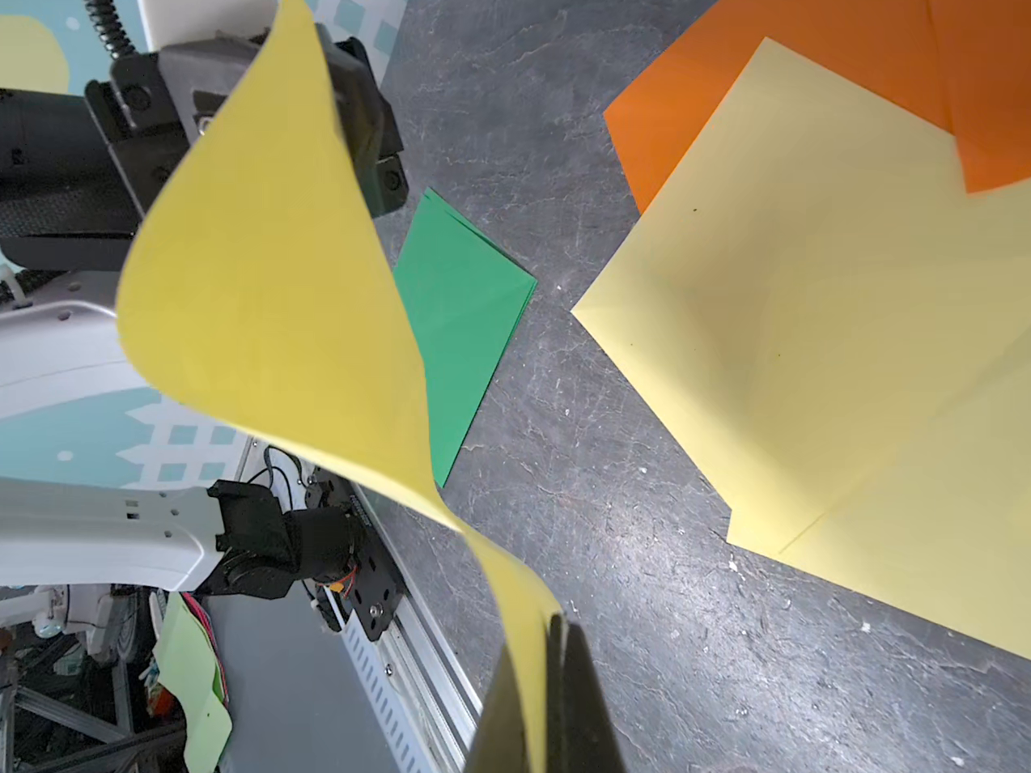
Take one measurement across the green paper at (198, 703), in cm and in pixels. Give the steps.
Real span ≈ 24.3 cm
Edge pixels: (168, 606), (217, 762)
Span in pixels = √((217 − 168)² + (762 − 606)²) = 164 px
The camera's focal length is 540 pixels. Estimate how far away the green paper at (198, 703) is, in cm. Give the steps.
Depth = focal length × real span / span in pixels = 540 × 24.3 / 164 = 80.0 cm
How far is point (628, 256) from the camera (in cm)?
36.3
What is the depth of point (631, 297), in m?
0.359
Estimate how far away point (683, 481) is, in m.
0.321
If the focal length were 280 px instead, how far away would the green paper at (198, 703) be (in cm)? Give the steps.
Depth = focal length × real span / span in pixels = 280 × 24.3 / 164 = 41.5 cm
